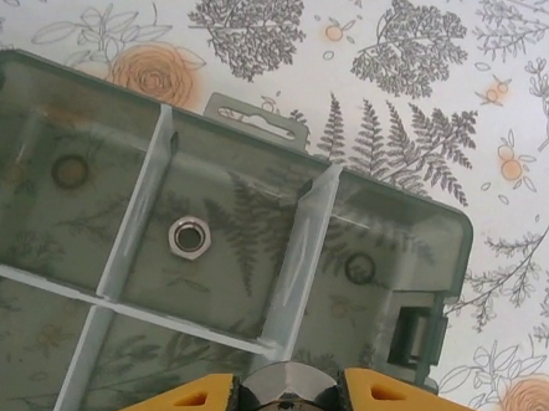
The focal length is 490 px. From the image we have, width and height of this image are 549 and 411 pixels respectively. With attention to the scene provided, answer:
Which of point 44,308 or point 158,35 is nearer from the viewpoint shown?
point 44,308

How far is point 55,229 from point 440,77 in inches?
8.32

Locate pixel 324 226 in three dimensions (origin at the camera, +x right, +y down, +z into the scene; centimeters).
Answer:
(1.8, 0.8, 17.6)

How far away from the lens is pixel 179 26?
0.803 feet

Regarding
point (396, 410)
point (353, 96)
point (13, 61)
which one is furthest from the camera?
point (353, 96)

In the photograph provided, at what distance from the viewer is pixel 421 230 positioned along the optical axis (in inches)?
8.69

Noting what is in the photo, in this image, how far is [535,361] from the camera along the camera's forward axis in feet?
0.81

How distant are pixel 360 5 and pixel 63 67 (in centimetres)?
16.3

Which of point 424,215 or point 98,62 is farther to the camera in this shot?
point 98,62

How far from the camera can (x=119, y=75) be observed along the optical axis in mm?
234

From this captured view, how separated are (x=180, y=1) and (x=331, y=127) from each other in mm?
98

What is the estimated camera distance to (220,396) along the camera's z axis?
7.9 cm

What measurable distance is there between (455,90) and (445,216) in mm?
100

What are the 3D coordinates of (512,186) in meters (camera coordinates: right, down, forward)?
(0.130, -0.010, 0.265)

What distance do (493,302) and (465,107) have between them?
0.349 ft

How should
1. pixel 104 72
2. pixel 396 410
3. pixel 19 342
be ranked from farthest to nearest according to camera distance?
pixel 104 72 > pixel 19 342 > pixel 396 410

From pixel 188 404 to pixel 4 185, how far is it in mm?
175

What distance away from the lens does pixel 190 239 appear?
0.732ft

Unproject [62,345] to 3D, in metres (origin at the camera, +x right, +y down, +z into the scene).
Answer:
(-0.090, 0.060, 0.207)

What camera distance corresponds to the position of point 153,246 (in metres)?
0.22

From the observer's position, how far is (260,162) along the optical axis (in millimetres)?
205

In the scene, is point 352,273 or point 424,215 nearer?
point 424,215

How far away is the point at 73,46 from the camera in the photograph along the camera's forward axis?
0.23 meters
